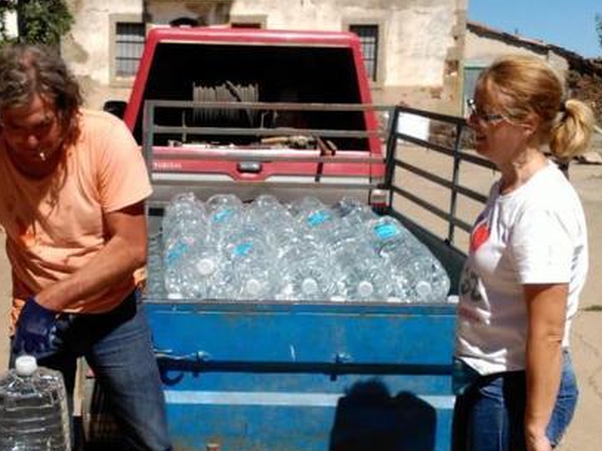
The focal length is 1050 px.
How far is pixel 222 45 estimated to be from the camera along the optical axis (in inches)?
264

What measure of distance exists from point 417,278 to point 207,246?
90cm

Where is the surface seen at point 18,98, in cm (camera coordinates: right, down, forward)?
(-79, -36, 288)

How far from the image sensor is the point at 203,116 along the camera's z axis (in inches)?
280

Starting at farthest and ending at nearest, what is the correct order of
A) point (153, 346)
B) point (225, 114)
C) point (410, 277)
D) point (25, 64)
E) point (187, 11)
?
point (187, 11) → point (225, 114) → point (410, 277) → point (153, 346) → point (25, 64)

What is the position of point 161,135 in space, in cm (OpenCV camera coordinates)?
(-96, -63, 724)

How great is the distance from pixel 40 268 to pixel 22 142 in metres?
0.41

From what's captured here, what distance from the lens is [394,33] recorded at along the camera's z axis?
3009 cm

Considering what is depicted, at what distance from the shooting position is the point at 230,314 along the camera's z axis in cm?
370

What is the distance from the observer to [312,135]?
599 cm

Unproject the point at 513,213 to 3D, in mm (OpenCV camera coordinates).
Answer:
(546, -29, 2814)

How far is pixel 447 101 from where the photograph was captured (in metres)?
30.4

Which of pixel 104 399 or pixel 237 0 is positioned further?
pixel 237 0

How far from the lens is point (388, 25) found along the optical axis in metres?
30.0

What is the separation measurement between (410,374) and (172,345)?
86 cm

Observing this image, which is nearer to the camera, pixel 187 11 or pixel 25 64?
pixel 25 64

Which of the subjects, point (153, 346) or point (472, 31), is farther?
point (472, 31)

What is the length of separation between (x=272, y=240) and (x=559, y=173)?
2.00 metres

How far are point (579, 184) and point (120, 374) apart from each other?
1530cm

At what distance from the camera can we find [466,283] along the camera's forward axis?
3.06 meters

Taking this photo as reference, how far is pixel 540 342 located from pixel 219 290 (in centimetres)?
170

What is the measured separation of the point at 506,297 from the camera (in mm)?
2889

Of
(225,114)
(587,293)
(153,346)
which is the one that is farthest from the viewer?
(587,293)
